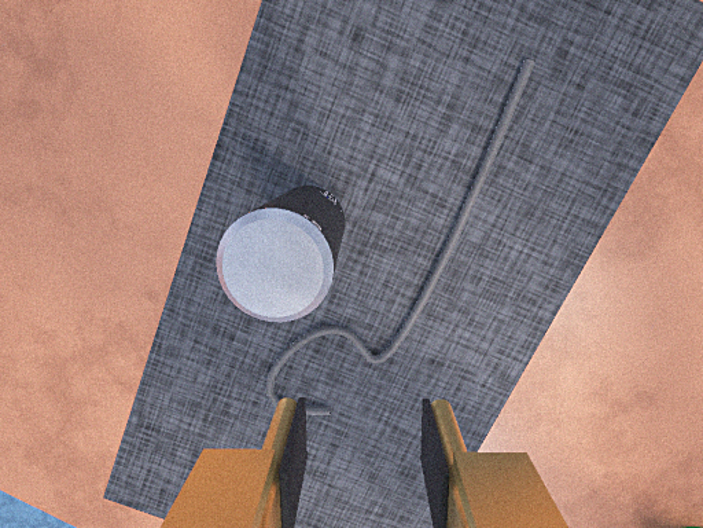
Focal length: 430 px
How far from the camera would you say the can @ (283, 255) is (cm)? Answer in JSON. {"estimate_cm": 19.0}
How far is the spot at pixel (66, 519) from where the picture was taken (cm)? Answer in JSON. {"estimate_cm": 39.9}
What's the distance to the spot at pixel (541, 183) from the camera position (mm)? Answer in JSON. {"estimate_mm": 310}
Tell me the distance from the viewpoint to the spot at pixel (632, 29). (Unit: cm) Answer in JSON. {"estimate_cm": 28.4}
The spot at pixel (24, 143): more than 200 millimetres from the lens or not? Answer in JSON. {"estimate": true}
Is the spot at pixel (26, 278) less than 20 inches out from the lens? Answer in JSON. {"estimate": true}
